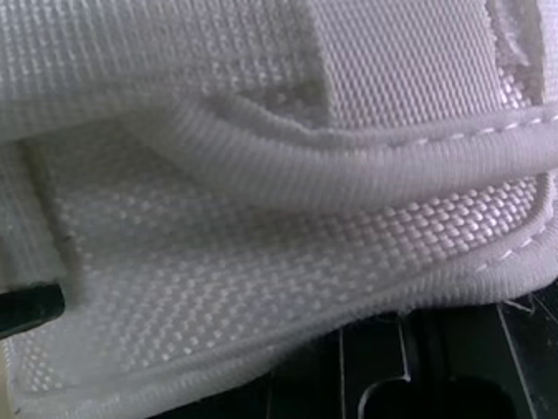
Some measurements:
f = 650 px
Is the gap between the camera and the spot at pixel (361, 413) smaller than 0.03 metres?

no

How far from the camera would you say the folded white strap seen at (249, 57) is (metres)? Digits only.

0.056

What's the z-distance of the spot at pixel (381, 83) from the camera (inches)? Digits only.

2.3

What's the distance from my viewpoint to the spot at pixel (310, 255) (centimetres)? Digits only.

6.2

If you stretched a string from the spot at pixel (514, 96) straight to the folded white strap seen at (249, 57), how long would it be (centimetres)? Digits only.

2.7

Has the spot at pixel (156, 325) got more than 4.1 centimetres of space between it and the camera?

yes

